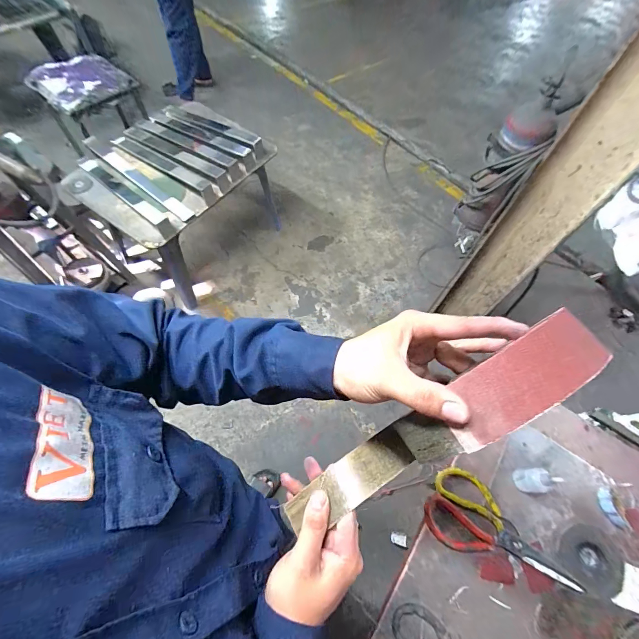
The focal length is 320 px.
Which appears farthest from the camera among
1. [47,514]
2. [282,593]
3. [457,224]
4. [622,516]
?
[457,224]

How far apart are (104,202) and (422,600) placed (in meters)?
1.57

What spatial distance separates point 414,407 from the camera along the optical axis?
213 mm

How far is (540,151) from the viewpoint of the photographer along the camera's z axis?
0.93 m

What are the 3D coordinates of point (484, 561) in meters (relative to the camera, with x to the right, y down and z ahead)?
(0.241, 0.353, 0.458)

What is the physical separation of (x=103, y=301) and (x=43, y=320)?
0.163 feet

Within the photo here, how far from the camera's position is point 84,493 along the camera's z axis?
0.20 m

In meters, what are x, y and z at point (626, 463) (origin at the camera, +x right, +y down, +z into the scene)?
(0.532, 0.250, 0.549)

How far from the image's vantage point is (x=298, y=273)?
1861mm

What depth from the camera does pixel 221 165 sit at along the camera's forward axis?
132.3 centimetres

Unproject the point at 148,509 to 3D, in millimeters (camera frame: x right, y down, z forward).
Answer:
(-124, 138, 228)

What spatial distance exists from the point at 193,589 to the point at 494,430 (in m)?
0.25

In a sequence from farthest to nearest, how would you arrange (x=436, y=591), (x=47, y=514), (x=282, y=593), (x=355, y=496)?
(x=436, y=591), (x=355, y=496), (x=282, y=593), (x=47, y=514)

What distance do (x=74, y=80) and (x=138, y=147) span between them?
52.4 cm

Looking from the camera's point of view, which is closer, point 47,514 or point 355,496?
point 47,514

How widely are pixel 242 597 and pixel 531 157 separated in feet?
3.90

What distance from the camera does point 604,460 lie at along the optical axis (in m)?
0.54

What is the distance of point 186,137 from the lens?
1.42m

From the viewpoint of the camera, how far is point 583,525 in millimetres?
479

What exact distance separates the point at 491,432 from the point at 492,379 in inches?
1.30

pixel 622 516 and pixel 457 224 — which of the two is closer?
pixel 622 516

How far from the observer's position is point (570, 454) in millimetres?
541

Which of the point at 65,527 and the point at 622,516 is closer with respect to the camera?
the point at 65,527
